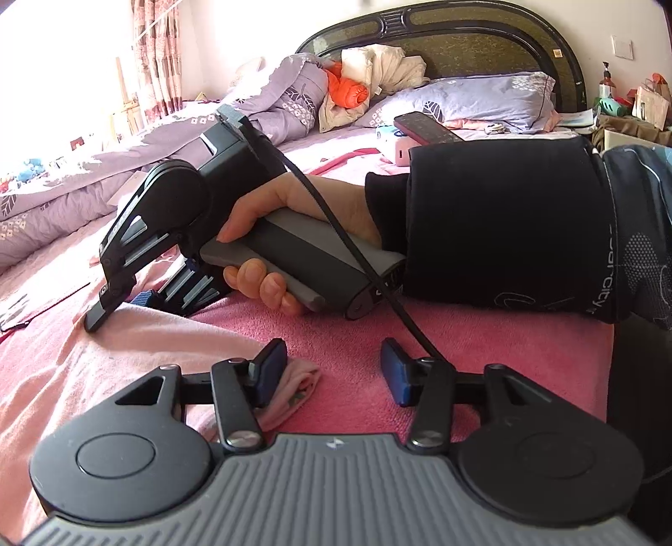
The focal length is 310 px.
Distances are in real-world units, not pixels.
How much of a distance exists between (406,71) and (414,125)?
0.793m

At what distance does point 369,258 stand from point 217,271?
0.388ft

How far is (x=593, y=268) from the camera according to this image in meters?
0.123

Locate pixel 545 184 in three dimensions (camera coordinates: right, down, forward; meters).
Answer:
(0.103, -0.044, 0.127)

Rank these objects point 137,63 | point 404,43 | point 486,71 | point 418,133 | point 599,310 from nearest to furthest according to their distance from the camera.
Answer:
point 599,310, point 418,133, point 486,71, point 404,43, point 137,63

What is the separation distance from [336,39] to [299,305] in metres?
1.593

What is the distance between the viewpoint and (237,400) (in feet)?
0.254

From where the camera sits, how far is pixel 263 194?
180 millimetres

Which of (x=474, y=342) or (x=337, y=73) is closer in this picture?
(x=474, y=342)

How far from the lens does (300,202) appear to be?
178 mm

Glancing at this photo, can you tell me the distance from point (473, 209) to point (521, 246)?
0.102ft

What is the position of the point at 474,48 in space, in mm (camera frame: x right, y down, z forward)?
(546, -897, 924)

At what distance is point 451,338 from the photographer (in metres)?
0.162

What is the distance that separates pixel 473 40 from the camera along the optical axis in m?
0.907

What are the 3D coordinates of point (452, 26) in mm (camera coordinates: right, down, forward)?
(469, -1004, 917)

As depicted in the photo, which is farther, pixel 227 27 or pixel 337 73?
pixel 227 27

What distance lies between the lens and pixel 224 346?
6.20 inches

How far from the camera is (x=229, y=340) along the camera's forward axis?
15.9 centimetres

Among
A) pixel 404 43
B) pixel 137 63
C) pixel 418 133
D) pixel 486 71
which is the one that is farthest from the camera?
pixel 137 63

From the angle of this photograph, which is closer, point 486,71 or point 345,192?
point 345,192

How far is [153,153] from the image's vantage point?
801mm

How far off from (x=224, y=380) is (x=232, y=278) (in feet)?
0.363
